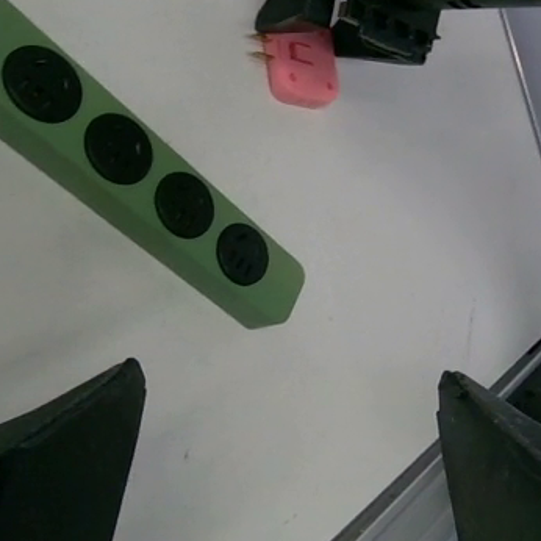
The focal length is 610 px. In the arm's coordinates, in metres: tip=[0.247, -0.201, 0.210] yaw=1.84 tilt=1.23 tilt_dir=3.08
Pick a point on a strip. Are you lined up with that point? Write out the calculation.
Strip: at (97, 157)
Spot straight below the gripper: (18, 408)
Error right in the image ≈ 0.012 m
Error up in the image ≈ 0.122 m
Image right, in the arm's axes = (cos(yaw), sin(yaw)) = (cos(1.84), sin(1.84)) = (-0.266, 0.964)
Image up, in the arm's axes = (-sin(yaw), cos(yaw)) = (-0.964, -0.266)
Move = error right × image right + error up × image up = 0.012 × (-0.266, 0.964) + 0.122 × (-0.964, -0.266) = (-0.121, -0.021) m
Goal = tip + move = (0.247, -0.201) + (-0.121, -0.021) = (0.126, -0.222) m
Length of the move = √((-0.121)² + (-0.021)²) = 0.123 m
Lined up (within 0.02 m)? 0.123 ≥ 0.02, so no
